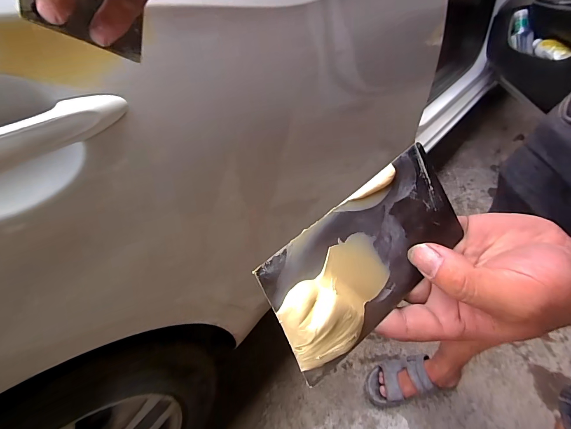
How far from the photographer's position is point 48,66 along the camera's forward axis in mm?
250

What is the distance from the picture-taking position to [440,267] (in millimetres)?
180

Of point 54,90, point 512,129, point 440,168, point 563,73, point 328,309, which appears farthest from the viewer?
point 512,129

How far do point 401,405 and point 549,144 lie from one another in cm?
72.7

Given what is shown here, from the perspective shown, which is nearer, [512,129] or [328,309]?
[328,309]

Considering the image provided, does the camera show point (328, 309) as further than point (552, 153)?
No

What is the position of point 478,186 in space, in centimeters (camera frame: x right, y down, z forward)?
(88.7, -13.0, 147.8)

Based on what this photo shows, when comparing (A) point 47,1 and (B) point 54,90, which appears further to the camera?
(B) point 54,90

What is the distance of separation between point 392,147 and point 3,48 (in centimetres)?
122.0

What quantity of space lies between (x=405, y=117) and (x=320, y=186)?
41.2cm

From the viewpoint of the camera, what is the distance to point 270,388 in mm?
892

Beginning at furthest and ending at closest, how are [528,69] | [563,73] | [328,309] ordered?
1. [528,69]
2. [563,73]
3. [328,309]

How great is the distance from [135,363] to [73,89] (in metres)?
0.419

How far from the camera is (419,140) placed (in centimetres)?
126.0

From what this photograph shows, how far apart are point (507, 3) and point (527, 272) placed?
1.637 metres

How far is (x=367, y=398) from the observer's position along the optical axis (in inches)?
33.89

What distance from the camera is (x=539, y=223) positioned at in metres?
0.202

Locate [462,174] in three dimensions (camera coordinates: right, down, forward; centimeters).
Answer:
(85.8, -19.2, 155.1)

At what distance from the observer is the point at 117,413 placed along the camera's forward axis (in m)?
0.542

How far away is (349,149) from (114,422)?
40.81 inches

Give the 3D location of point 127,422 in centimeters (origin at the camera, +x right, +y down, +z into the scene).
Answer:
(-26.9, 35.3, 54.5)

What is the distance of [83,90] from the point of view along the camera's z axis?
0.885 ft

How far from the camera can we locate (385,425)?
81.4cm
